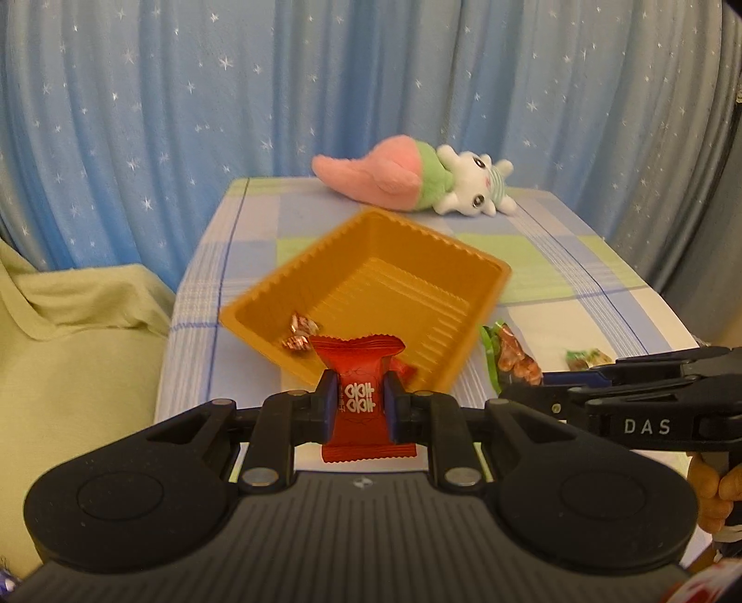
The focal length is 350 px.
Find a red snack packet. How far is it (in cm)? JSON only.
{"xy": [361, 361], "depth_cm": 15.1}
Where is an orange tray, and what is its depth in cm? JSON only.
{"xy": [382, 273], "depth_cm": 46.7}
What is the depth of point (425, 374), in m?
0.35
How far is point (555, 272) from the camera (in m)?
0.51
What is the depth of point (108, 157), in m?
0.63
